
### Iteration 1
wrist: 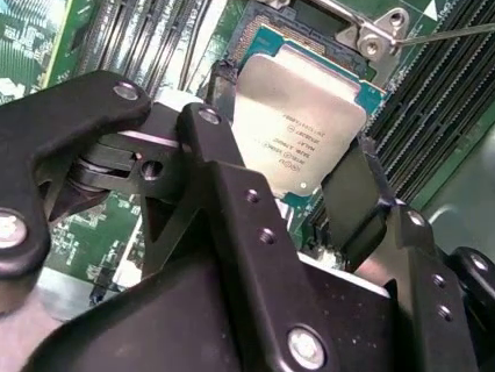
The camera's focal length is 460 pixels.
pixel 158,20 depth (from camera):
17.1 cm

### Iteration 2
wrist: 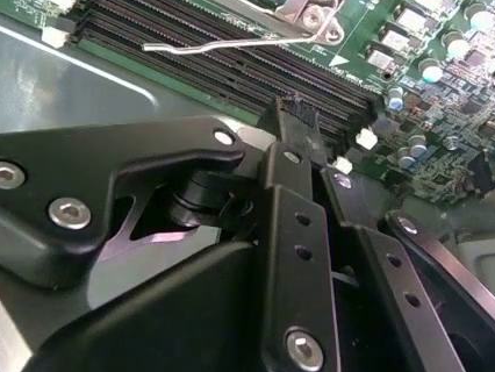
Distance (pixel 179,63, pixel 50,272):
15.4 cm
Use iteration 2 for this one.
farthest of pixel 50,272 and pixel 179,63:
pixel 179,63

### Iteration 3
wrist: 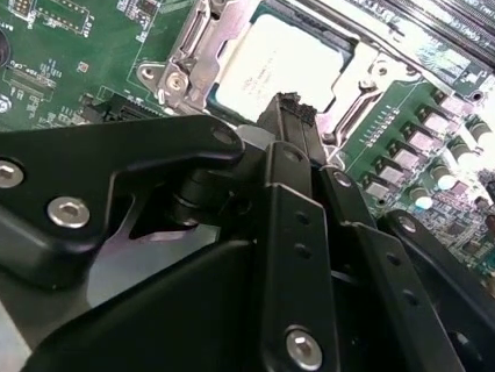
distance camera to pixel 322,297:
7.7 cm
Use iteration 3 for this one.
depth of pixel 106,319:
6.6 cm
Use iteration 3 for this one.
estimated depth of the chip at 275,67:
17.9 cm
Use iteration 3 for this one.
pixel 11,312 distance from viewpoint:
6.8 cm
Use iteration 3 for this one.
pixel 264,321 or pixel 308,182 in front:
pixel 264,321
